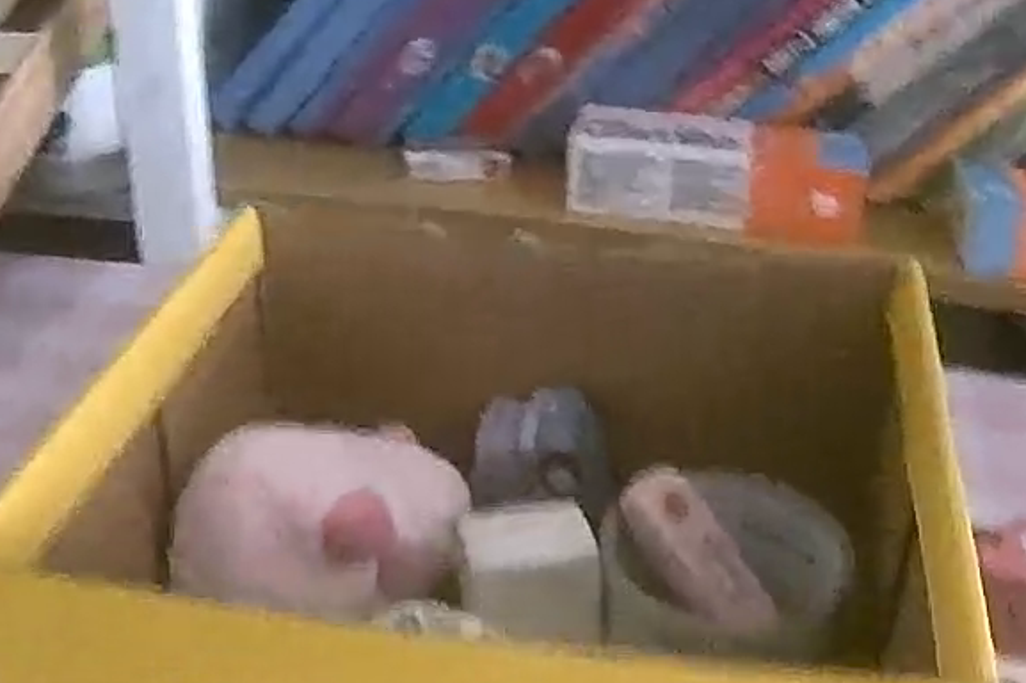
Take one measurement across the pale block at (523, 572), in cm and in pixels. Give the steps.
Real span ≈ 4.3 cm
Endpoints: (459, 572), (601, 572)
Span in pixels = 601 - 459 = 142 px
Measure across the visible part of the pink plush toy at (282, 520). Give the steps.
Real span ≈ 9.4 cm
Endpoints: (171, 519), (467, 524)
Span in pixels = √((467 - 171)² + (524 - 519)²) = 296 px
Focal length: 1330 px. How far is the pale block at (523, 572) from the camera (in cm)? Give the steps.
Depth = focal length × real span / span in pixels = 1330 × 4.3 / 142 = 40.3 cm
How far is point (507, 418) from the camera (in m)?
0.461
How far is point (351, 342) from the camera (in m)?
0.480
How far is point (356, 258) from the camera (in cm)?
46.4
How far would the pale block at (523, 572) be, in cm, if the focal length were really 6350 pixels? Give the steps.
Depth = focal length × real span / span in pixels = 6350 × 4.3 / 142 = 192.3 cm
